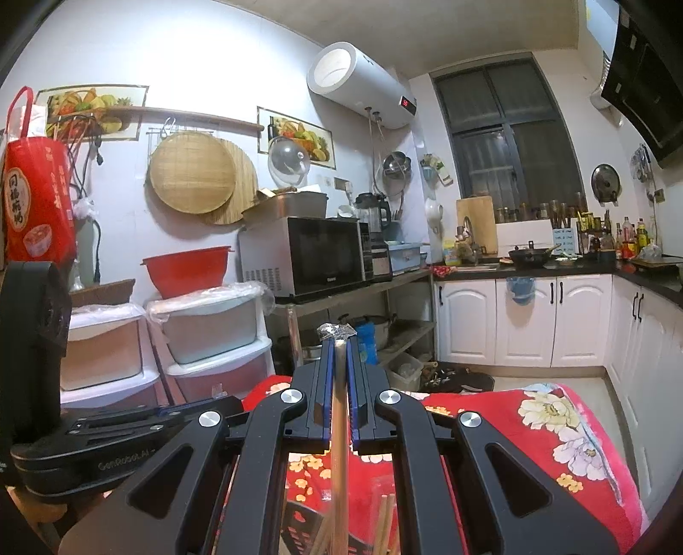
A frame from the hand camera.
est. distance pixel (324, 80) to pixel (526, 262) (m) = 1.66
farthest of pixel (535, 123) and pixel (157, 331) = pixel (535, 123)
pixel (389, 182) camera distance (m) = 1.96
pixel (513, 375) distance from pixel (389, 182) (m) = 1.70
